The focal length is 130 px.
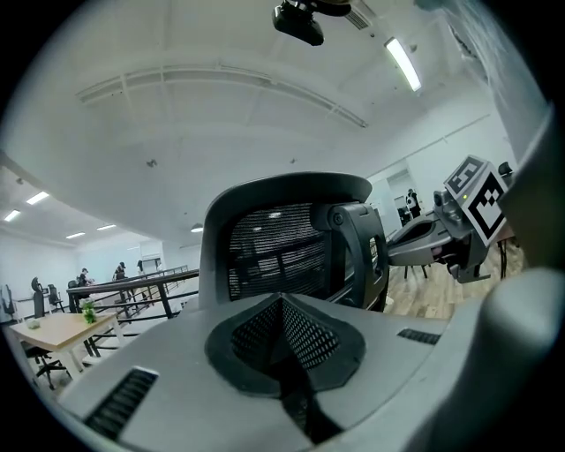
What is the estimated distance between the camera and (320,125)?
2.533 m

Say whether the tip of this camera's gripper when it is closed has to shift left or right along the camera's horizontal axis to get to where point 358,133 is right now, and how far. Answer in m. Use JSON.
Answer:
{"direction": "right", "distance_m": 1.893}

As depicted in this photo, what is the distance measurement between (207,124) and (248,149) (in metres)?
1.021

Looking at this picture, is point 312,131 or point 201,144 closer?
point 201,144

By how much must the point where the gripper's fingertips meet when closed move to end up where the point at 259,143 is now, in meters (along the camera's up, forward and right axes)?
(1.867, 2.521, -0.516)

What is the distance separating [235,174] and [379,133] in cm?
365.9

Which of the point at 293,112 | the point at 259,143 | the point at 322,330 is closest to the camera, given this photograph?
the point at 322,330

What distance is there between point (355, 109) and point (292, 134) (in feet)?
4.829

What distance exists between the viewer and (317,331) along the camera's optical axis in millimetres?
62

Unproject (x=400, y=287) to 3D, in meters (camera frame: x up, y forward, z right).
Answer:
(-0.876, 1.420, 1.660)

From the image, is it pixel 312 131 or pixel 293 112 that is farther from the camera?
pixel 312 131

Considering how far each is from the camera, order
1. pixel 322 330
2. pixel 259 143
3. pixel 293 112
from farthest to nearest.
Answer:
pixel 259 143
pixel 293 112
pixel 322 330

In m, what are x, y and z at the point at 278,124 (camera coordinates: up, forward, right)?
(2.058, 2.301, -0.093)

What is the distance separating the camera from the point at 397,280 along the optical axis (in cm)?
160.8

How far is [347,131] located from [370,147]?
0.740m

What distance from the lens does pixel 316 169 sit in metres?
3.886

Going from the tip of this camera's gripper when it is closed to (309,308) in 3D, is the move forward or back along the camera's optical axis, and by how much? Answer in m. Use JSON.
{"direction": "back", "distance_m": 0.031}

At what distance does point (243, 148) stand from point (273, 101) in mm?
1152

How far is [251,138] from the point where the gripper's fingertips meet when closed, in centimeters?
306.4

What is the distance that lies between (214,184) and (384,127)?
441.1 cm

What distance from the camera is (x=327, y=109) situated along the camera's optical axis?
1.970 m

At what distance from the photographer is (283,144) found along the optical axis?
2827mm

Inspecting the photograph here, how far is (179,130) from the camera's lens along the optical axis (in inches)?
65.97

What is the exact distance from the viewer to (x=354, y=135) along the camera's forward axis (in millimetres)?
2775

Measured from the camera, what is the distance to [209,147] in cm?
228.2

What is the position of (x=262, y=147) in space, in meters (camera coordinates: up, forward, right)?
(1.775, 2.755, -0.465)
